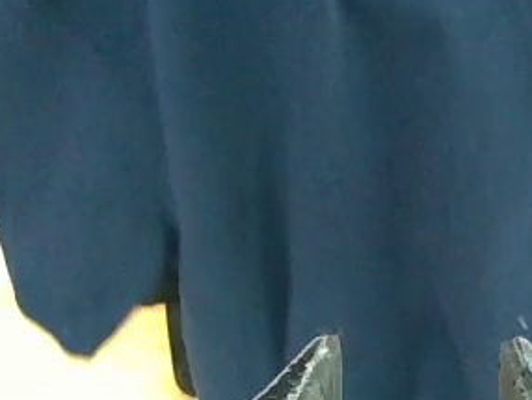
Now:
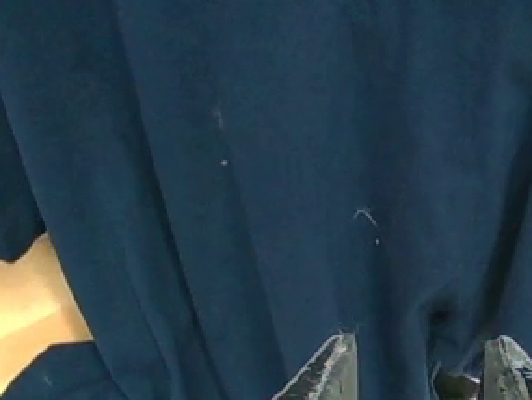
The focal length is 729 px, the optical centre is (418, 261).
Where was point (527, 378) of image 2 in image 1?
on the gripper
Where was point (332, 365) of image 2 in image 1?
on the gripper
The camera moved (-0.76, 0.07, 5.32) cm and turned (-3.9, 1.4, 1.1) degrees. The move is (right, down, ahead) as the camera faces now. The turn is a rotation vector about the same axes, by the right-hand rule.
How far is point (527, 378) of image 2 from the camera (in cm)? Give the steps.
Same point in image 1: it moves with the camera, so can't triangulate
Depth by eye ~ 11.7 cm
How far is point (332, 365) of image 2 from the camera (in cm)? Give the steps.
Same point in image 1: it moves with the camera, so can't triangulate
Depth by eye ~ 12.5 cm
